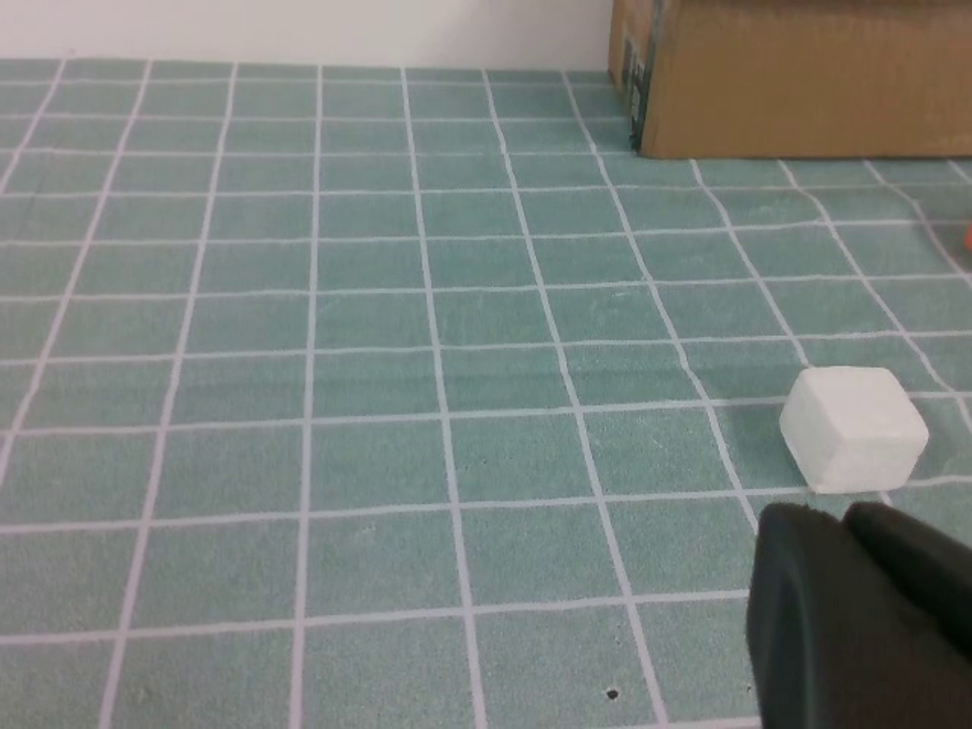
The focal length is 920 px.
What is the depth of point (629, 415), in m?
0.330
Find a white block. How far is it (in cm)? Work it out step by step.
Pixel: (854, 430)
Edge pixels: (854, 366), (854, 492)
Span in the image = 492 − 366 = 126 px
Real span ≈ 4.3 cm
Depth = focal length × real span ÷ span in the image = 920 × 4.3 ÷ 126 = 31.4 cm
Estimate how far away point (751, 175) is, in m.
0.457
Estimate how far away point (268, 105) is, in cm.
50.1
